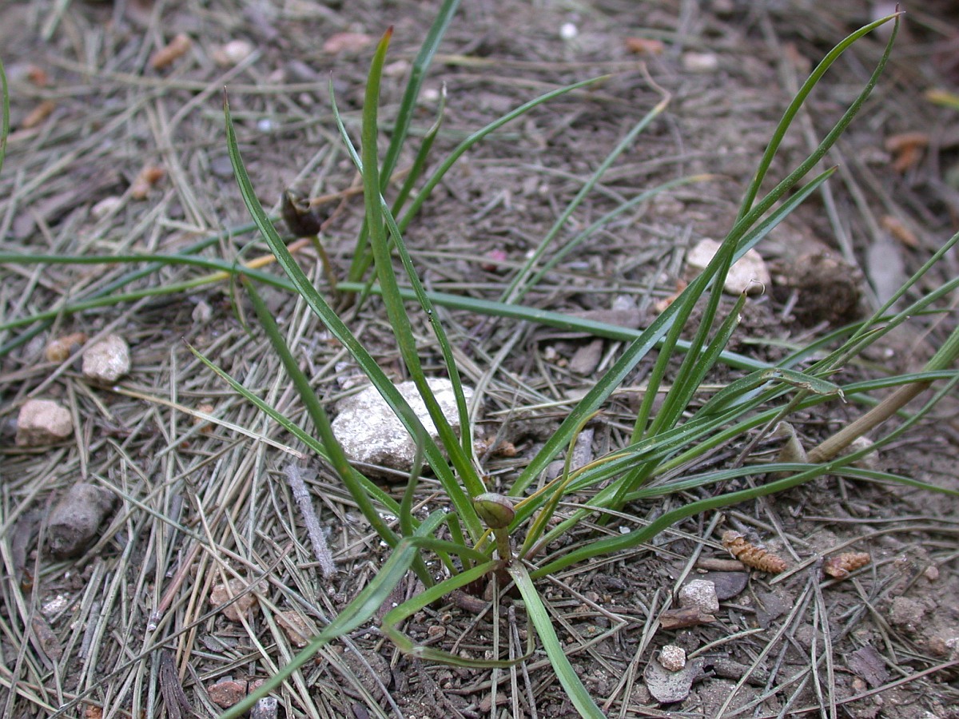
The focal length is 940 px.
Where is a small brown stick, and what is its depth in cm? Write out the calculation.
Position in the image: (311, 519)
Edges: (289, 464), (330, 575)
Span in pixels = sqrt((330 - 289)**2 + (575 - 464)**2) = 118 px
Actual span ~ 3.3 cm
Depth = focal length * actual span / span in pixels = 940 * 3.3 / 118 = 26.3 cm
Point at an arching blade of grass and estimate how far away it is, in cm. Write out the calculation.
Position in the image: (395, 298)
Edges: (383, 37), (471, 528)
Span in pixels = sqrt((471 - 383)**2 + (528 - 37)**2) = 499 px
Actual span ~ 11.8 cm
Depth = focal length * actual span / span in pixels = 940 * 11.8 / 499 = 22.2 cm
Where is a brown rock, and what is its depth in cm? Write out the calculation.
Position in the image: (77, 518)
Edges: (53, 554), (101, 487)
Span in pixels = sqrt((101 - 53)**2 + (554 - 487)**2) = 82 px
Actual span ~ 2.3 cm
Depth = focal length * actual span / span in pixels = 940 * 2.3 / 82 = 26.4 cm
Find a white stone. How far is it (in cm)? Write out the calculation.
Position in the image: (385, 428)
Edges: (340, 442), (471, 394)
Span in pixels = sqrt((471 - 340)**2 + (442 - 394)**2) = 140 px
Actual span ~ 4.0 cm
Depth = focal length * actual span / span in pixels = 940 * 4.0 / 140 = 26.9 cm
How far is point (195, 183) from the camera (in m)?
0.351
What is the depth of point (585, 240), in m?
0.330
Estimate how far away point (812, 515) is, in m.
0.265
